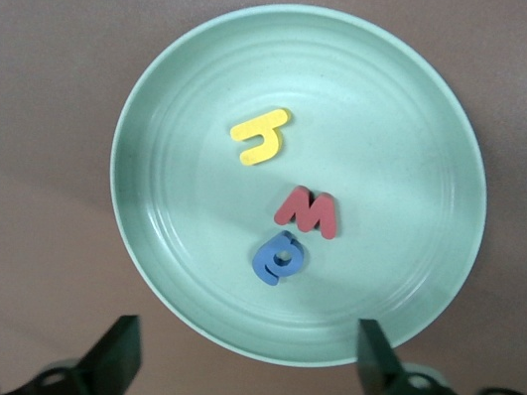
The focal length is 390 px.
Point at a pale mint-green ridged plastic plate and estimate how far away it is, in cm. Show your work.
Location: (380, 137)
Edge pixels: (111, 185), (484, 185)
Size in pixels = 484 - 111 = 373 px
Real size ≈ 19.6 cm
Distance from the camera = focal length × real size / size in pixels = 390 × 19.6 / 373 = 20.5 cm
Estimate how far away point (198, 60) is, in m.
0.201
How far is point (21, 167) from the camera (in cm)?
26.9
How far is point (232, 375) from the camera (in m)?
0.284
